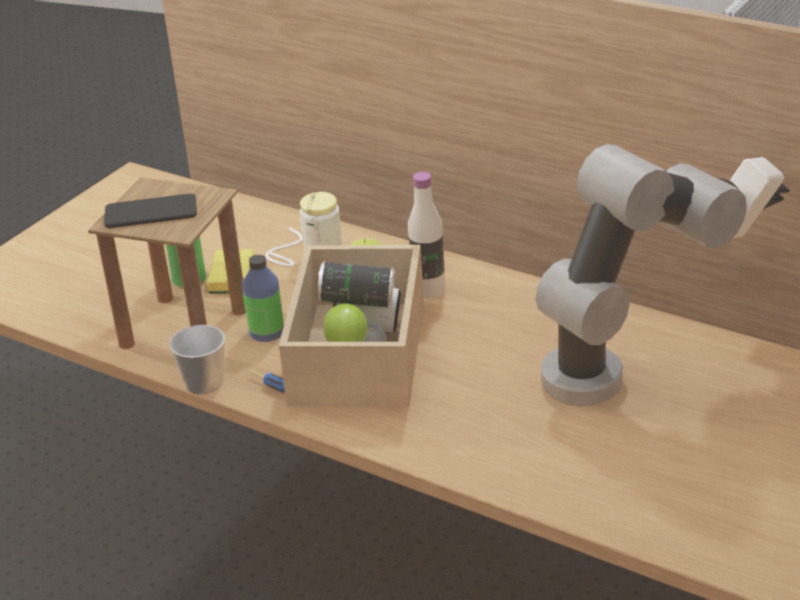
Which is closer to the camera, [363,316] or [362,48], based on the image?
[363,316]

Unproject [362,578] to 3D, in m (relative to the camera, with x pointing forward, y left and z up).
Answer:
(3.026, 0.075, -0.559)

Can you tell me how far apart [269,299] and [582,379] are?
55.0 cm

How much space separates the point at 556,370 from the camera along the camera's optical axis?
2418 mm

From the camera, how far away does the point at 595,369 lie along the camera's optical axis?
2.388 m

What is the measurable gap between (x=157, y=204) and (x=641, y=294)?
0.935 m

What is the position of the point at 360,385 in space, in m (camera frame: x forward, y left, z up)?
(2.404, 0.063, -0.136)

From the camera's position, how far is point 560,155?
278.7 cm

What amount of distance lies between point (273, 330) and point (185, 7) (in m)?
0.882

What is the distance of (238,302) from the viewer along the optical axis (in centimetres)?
265.6

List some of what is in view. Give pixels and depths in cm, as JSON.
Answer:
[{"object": "bottle", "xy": [427, 236], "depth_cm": 260.7}]

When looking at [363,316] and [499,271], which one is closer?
[363,316]

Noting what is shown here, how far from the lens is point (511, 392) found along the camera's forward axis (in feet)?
7.987

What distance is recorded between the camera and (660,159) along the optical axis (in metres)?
2.669

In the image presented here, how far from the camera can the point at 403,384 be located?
239.6 centimetres

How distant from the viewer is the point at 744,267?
268.7 centimetres

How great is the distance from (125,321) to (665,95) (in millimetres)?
1006

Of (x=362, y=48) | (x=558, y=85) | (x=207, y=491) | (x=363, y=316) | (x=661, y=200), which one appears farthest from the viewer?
(x=207, y=491)
